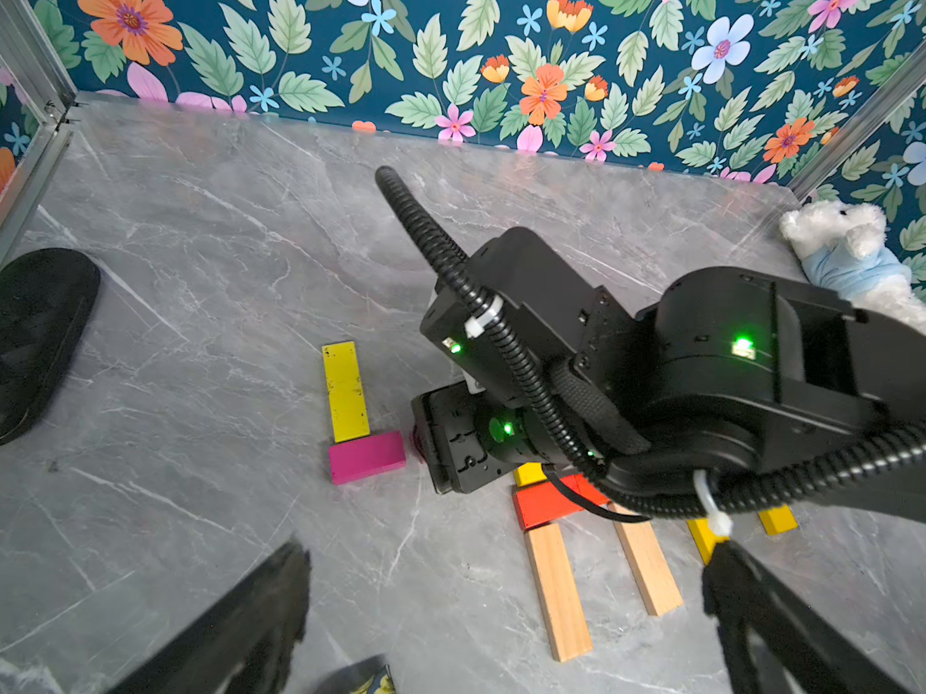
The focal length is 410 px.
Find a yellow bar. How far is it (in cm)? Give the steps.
Pixel: (343, 379)
Opposite edges: (339, 343), (352, 438)
Apparent size = √((352 - 339)² + (438 - 343)²) = 96 px
Actual size ≈ 8.6 cm
Distance from the camera = focal length × actual size / apparent size = 410 × 8.6 / 96 = 36.7 cm
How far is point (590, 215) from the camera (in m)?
0.609
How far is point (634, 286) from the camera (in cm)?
55.5
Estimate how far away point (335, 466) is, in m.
0.335
